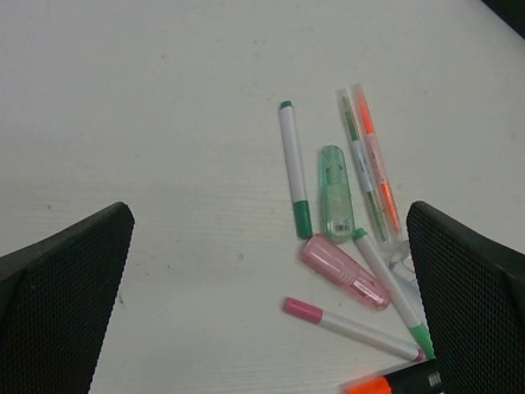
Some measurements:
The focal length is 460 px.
<question>Is the pink case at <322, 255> to the gripper's left or to its right? Answer in a sentence.</question>
<answer>I'd say right.</answer>
<question>How much left-right adjustment before the fingers are lined up with the green-ended white pen at <365, 243>? Tell me briefly.</question>
<answer>From here, 2.9 inches to the right.</answer>
<question>Which way is the orange-ended highlighter at <372, 146> from the fingertips, left or right, and how far? Tell me briefly.</question>
<answer>Around 3.4 inches to the right.</answer>
